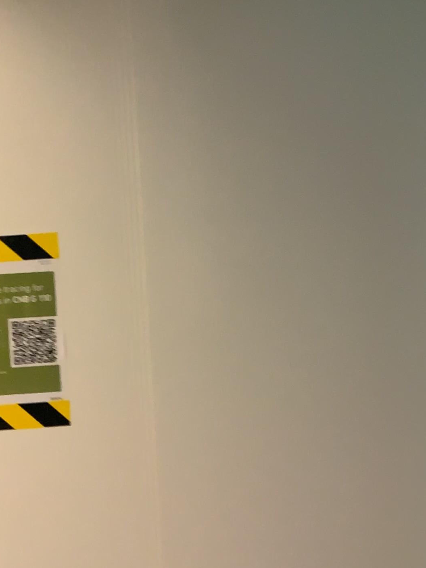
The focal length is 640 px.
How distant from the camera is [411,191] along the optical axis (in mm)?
1222

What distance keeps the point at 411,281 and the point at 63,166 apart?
0.69 m

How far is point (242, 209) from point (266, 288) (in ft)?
0.51

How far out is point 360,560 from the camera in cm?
126

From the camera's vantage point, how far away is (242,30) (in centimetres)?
120

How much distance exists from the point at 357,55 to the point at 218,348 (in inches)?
23.9

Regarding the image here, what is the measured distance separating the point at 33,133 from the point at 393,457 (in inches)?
36.1

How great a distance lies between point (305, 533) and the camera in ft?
4.10

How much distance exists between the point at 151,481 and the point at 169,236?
0.47 metres

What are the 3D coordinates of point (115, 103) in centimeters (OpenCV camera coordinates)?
(-18, -34, 119)

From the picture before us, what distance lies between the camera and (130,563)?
1243mm

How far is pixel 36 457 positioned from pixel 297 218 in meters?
0.67

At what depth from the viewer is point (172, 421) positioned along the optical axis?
4.04 feet

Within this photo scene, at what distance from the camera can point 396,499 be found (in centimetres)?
125

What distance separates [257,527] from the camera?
1246 mm

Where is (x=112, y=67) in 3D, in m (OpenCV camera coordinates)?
(-0.19, -0.41, 1.19)

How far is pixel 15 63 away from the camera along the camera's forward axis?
1.18 meters

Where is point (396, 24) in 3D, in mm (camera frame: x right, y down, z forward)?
(341, -481, 1205)
